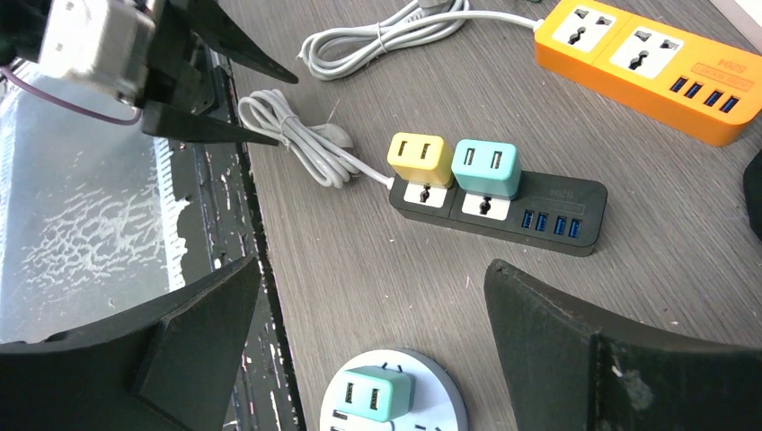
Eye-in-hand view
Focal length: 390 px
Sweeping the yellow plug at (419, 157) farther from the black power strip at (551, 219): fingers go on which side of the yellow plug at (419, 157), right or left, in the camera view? right
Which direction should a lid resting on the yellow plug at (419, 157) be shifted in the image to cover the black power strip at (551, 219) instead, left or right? right
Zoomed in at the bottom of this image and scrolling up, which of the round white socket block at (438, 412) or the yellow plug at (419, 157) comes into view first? the round white socket block
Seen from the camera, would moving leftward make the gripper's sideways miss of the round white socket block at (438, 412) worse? yes
